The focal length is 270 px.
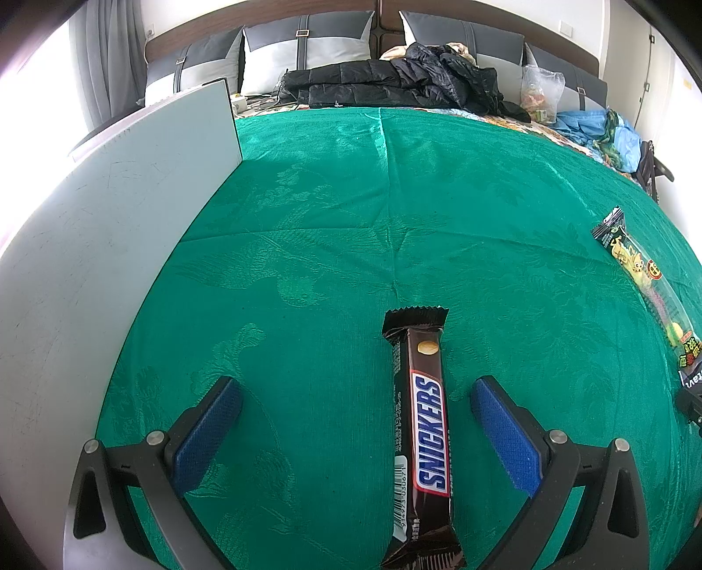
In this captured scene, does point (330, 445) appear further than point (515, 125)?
No

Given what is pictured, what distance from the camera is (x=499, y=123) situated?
0.591 meters

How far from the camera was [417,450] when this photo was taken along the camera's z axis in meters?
0.075

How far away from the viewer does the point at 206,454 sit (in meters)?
0.070

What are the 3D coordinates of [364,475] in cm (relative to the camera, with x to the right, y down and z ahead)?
(0.4, 6.7, 8.8)

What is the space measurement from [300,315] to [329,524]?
9.7cm

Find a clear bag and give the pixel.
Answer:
(539,91)

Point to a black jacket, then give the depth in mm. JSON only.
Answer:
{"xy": [395, 83], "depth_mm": 637}

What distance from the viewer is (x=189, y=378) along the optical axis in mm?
110

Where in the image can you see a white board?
(88,262)

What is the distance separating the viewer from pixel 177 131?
0.447ft

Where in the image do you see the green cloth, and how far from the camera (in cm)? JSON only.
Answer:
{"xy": [351, 219], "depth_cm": 17.6}

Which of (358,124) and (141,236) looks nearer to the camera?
(141,236)

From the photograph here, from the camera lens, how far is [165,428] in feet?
0.308

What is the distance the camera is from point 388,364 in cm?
11.6

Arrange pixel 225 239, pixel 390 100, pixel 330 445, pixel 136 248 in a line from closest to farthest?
1. pixel 330 445
2. pixel 136 248
3. pixel 225 239
4. pixel 390 100

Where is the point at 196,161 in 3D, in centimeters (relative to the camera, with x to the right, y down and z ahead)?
(-12.7, -11.2, 17.0)

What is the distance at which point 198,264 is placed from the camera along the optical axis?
6.07 inches

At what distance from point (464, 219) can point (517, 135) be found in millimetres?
337

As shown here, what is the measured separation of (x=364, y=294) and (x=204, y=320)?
87 mm

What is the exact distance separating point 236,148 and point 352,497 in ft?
0.975
